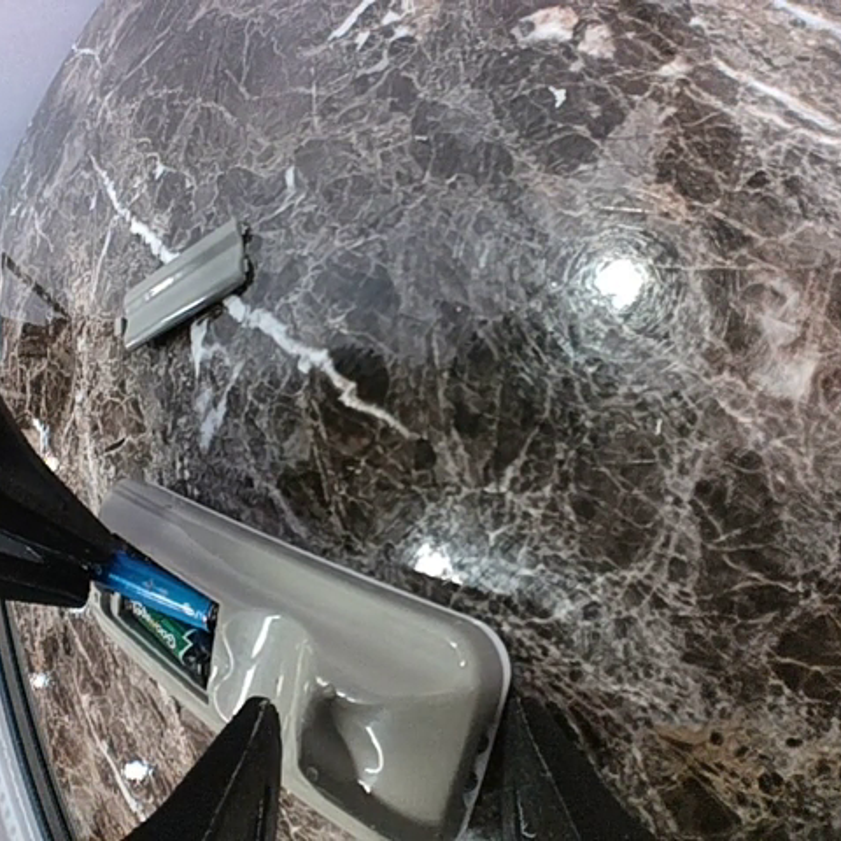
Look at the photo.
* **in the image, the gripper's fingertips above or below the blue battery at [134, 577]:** Below
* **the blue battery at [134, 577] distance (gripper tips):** 7.5 cm
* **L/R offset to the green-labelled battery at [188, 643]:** Left: 4.6 cm
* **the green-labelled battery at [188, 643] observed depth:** 12.4 cm
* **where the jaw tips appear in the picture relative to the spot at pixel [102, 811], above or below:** Above
